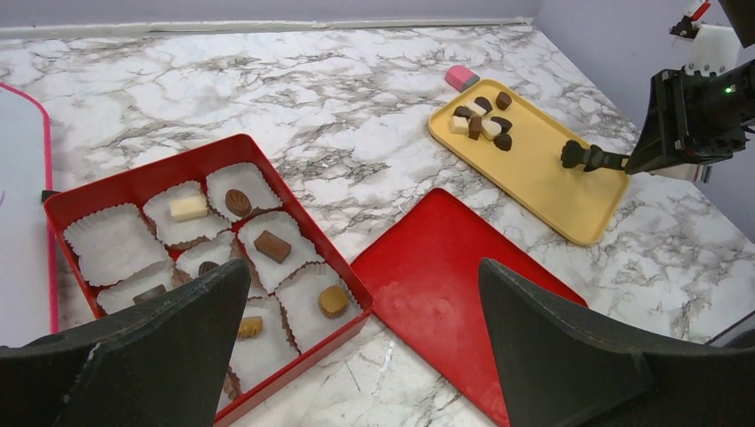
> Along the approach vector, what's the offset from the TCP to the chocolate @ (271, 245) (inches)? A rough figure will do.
6 in
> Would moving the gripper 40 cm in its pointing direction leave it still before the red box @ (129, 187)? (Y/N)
N
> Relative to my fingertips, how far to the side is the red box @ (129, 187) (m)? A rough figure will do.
left: 0.25 m
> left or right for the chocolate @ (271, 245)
left
